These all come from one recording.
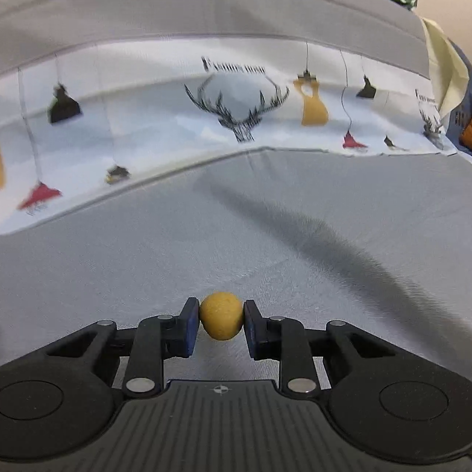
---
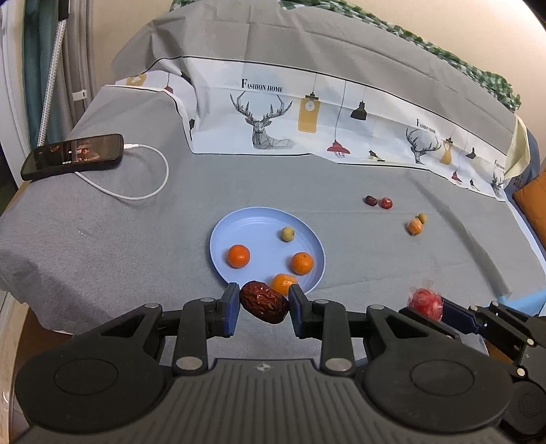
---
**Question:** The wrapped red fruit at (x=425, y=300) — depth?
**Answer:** 15.6cm

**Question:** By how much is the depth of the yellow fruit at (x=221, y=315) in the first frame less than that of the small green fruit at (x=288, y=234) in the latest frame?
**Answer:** 33.7cm

